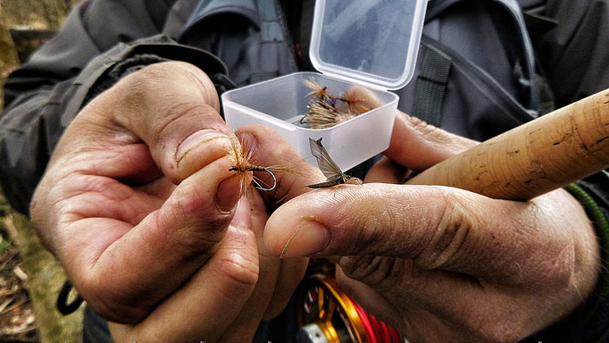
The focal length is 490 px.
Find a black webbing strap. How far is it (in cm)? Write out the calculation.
Position in the image: (431, 86)
Edge pixels: (426, 121), (437, 49)
Apparent size = √((437 − 426)² + (121 − 49)²) = 73 px
Actual size ≈ 5.0 cm
Depth = focal length × actual size ÷ apparent size = 490 × 5.0 ÷ 73 = 33.6 cm
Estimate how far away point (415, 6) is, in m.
0.271
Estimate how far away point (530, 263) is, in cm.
22.5
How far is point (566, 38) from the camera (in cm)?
37.2
